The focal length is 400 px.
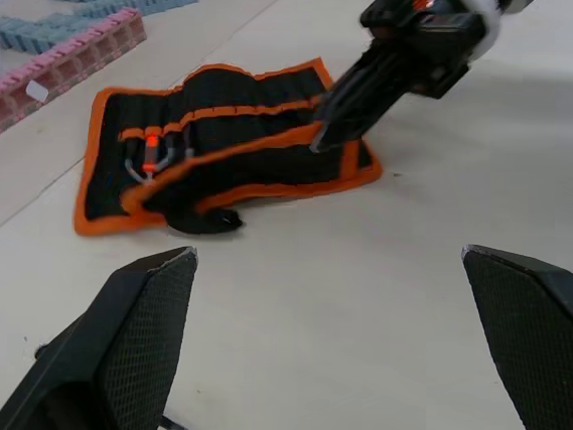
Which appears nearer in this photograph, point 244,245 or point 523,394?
point 523,394

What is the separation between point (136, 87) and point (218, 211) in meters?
0.22

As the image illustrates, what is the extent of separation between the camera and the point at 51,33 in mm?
442

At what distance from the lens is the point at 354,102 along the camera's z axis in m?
0.23

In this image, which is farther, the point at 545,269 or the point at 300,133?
the point at 300,133

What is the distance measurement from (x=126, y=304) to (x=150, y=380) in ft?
0.05

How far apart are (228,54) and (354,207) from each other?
26.3 cm

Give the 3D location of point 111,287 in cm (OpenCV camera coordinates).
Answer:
(-3.1, 1.3, 7.1)

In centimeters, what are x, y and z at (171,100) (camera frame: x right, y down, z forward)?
(-10.0, -10.0, 34.9)

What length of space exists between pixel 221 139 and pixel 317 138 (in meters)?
0.08

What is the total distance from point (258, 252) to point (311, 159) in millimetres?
73

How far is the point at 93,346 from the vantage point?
5.9 centimetres

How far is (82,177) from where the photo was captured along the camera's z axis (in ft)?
1.01

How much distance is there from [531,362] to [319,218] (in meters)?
0.18

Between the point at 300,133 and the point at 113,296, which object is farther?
the point at 300,133

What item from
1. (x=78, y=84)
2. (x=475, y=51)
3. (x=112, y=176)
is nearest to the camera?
(x=475, y=51)

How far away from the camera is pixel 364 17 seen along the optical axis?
228 mm

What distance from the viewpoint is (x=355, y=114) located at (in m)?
0.23

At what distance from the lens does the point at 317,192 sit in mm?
260

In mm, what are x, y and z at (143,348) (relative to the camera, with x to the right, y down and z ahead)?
(-25, 23, 69)

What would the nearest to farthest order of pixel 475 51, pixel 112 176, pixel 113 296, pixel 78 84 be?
pixel 113 296 → pixel 475 51 → pixel 112 176 → pixel 78 84

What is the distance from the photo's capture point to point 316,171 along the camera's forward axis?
26.5 cm

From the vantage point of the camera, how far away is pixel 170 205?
0.26 meters
